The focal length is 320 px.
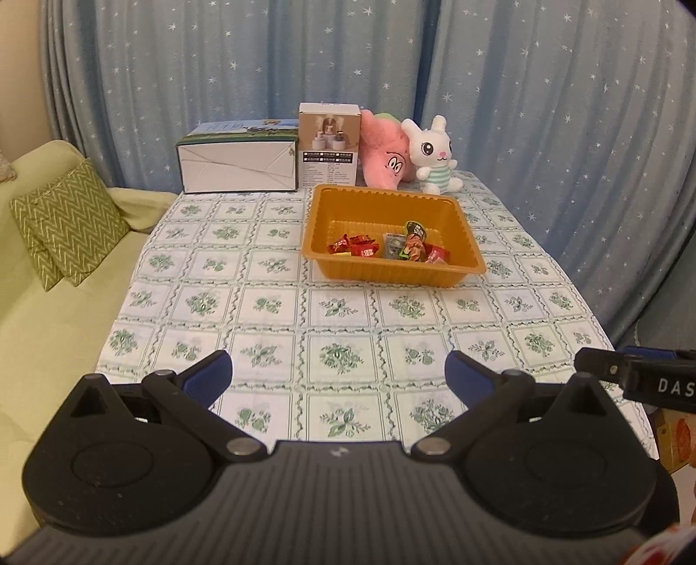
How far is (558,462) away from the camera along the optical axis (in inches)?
1.80

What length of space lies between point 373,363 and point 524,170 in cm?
87.1

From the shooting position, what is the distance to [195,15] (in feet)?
2.290

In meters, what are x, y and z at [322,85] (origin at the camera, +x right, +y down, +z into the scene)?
(-0.049, -0.557, 0.838)

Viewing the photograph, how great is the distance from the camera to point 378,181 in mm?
674

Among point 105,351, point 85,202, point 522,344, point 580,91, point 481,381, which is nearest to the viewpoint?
point 481,381

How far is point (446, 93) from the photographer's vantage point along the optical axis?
0.747m

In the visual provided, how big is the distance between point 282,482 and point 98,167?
1570 mm

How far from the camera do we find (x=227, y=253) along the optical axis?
52.9 centimetres

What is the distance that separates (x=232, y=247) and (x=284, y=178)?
22.5 centimetres

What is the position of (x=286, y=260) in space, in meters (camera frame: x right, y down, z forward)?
(-0.085, -0.023, 0.526)

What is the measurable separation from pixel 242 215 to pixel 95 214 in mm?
803

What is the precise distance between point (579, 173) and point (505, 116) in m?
0.331

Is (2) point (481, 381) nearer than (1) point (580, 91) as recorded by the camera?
Yes

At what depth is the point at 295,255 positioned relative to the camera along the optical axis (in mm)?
535

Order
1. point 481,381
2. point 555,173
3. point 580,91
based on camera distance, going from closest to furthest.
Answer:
point 481,381
point 580,91
point 555,173

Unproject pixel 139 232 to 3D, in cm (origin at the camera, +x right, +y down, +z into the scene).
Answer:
(-80.3, -17.0, 112.7)

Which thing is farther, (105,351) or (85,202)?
(85,202)

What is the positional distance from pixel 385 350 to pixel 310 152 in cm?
46.5

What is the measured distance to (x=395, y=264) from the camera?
0.438m

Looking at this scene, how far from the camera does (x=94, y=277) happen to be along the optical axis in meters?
0.913

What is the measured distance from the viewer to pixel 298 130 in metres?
0.635
